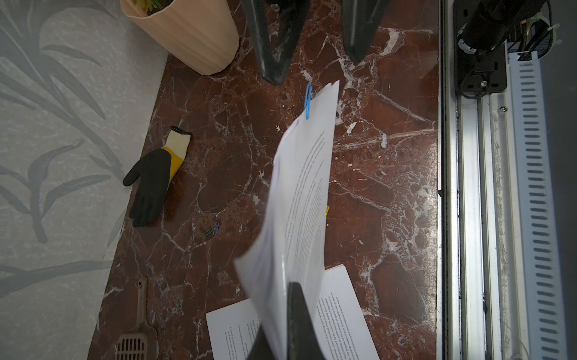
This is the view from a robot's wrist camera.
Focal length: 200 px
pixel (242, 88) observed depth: 51.1 centimetres.
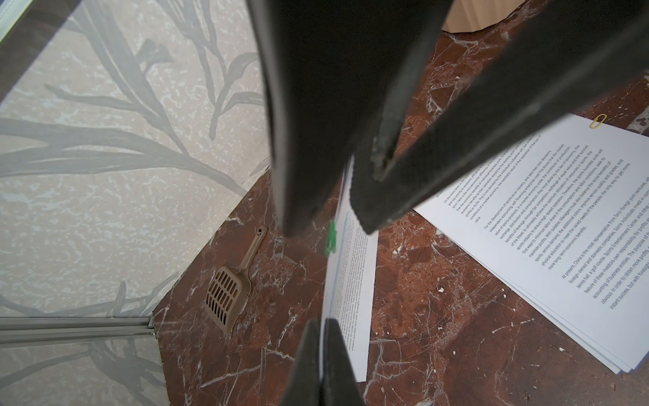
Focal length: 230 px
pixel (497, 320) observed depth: 25.9 centimetres.
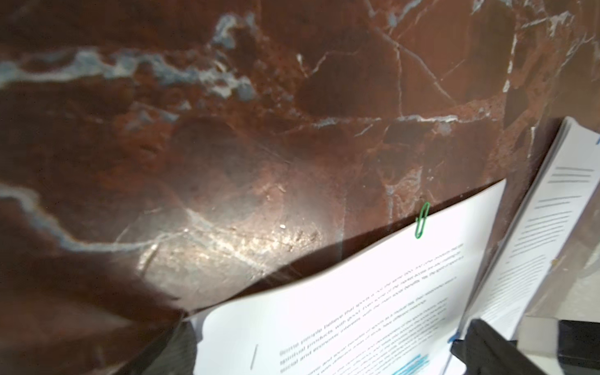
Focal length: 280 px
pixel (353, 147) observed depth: 10.6 centimetres.
